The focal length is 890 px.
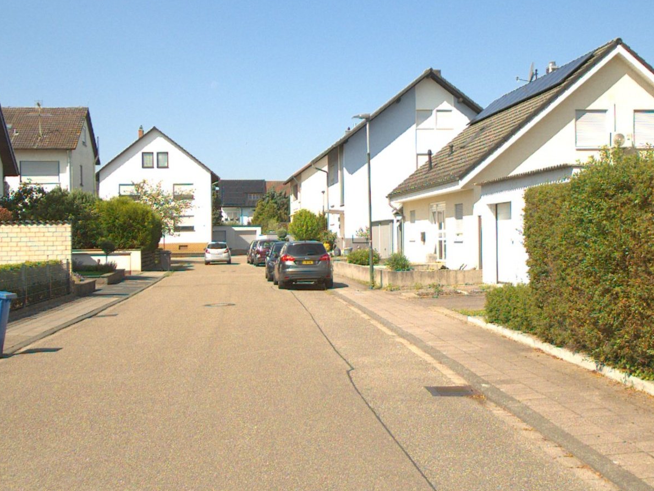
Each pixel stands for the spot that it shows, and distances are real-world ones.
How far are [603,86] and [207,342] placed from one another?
68.7 feet

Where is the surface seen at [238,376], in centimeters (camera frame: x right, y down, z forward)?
(-99, 140, 996)

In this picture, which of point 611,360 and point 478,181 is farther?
point 478,181

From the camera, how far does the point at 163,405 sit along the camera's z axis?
839cm

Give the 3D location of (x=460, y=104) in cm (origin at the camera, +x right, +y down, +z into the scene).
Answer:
(857, -863, 5692)

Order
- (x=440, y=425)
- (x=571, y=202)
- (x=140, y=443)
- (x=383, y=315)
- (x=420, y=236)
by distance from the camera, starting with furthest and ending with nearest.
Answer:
1. (x=420, y=236)
2. (x=383, y=315)
3. (x=571, y=202)
4. (x=440, y=425)
5. (x=140, y=443)

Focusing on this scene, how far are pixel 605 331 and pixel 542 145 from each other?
20.9 metres

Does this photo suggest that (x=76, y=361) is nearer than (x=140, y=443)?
No

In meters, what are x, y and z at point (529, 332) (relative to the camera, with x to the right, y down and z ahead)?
(2.92, 1.19, 12.77)

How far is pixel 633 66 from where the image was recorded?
29.9 meters

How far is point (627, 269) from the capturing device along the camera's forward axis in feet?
28.8

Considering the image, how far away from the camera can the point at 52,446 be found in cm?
686

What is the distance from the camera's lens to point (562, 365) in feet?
34.2

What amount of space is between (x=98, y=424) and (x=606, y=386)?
489cm

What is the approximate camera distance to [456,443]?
6870 mm

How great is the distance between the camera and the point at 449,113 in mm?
56957

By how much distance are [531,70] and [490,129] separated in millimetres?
6123

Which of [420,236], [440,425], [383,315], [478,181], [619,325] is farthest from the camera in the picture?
[420,236]

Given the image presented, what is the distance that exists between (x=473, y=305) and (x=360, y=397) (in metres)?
10.8

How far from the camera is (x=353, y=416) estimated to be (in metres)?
7.84

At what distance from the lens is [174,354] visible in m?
12.1

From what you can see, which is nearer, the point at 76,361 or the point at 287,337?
the point at 76,361

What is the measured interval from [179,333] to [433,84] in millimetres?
44296
